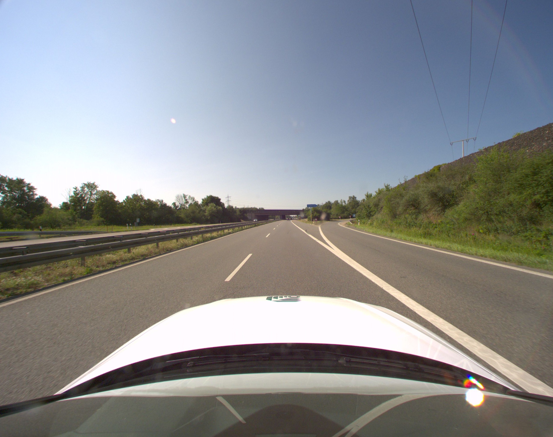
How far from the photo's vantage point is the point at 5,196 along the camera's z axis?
57.0 metres

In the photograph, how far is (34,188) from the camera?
68.8m

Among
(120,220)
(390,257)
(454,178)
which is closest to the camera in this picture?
(390,257)

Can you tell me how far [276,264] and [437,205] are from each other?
55.9 feet

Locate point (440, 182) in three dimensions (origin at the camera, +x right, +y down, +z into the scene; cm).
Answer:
(1341, -286, 1731)

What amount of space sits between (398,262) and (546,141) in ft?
50.8

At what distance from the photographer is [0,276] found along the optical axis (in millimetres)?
5527

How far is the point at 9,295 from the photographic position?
14.3 feet

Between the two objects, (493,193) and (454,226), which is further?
(454,226)

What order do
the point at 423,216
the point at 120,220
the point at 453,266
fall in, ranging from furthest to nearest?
the point at 120,220 > the point at 423,216 > the point at 453,266

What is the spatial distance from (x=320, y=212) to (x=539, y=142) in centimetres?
6248

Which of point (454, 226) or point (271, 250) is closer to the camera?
point (271, 250)

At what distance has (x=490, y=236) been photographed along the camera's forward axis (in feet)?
36.0

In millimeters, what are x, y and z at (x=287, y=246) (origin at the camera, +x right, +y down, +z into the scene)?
(389, 1547, 11215)

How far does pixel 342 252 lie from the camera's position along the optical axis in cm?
909

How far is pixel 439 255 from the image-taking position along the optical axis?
26.4ft

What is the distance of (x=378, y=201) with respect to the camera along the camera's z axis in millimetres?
37193

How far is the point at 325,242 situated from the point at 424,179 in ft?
54.7

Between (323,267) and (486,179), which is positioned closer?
(323,267)

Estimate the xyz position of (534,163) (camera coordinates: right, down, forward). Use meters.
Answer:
(12.02, -2.50, 9.80)

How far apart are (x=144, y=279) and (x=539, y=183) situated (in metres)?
16.0

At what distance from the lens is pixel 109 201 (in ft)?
234

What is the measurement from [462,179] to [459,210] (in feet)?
13.4
